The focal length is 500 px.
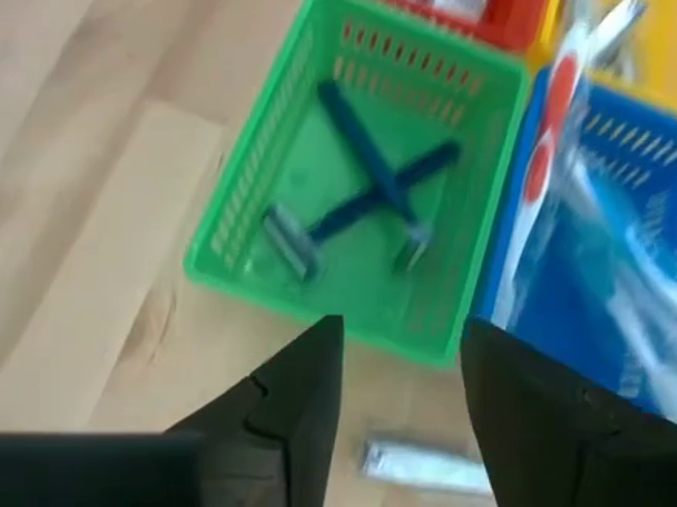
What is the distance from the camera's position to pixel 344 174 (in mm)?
267

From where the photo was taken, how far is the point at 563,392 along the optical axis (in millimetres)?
69

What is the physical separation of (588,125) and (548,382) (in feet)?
0.742

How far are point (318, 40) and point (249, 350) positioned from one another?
0.157 meters

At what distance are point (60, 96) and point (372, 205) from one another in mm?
168

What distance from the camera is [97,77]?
266mm

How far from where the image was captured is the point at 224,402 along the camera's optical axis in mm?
67

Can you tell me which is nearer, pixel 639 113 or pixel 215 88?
pixel 639 113

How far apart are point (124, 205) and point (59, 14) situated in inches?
4.46

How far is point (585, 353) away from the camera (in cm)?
25.8

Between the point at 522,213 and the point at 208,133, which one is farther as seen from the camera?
the point at 208,133

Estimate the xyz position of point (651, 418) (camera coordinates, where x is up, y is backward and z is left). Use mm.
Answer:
(-21, -62, -40)

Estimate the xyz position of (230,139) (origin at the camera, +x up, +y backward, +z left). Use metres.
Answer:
(0.060, -0.267, 0.057)

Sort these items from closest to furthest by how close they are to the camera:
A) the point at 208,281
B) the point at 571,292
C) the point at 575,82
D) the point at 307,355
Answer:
the point at 307,355
the point at 208,281
the point at 575,82
the point at 571,292

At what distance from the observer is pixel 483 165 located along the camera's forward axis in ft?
0.783

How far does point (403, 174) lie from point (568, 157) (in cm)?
8.3

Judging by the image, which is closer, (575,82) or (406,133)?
(575,82)

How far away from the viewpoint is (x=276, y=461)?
0.056m

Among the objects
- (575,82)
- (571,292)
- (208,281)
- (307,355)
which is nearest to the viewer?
(307,355)

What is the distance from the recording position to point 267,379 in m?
0.074

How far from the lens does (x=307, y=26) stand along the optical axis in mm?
231

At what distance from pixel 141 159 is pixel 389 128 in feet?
0.431

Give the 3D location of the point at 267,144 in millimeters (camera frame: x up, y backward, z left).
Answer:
(50, -231, 32)
